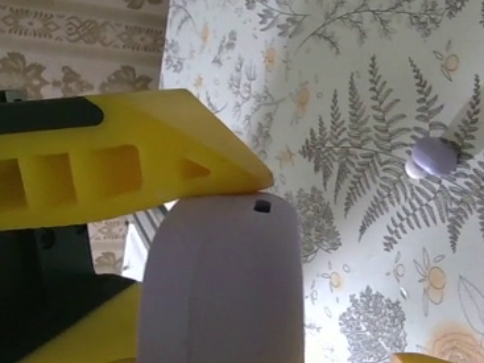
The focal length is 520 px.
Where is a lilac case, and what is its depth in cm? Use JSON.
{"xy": [219, 335], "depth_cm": 8.0}
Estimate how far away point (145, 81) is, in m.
0.704
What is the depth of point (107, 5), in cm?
64.7
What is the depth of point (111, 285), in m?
0.166
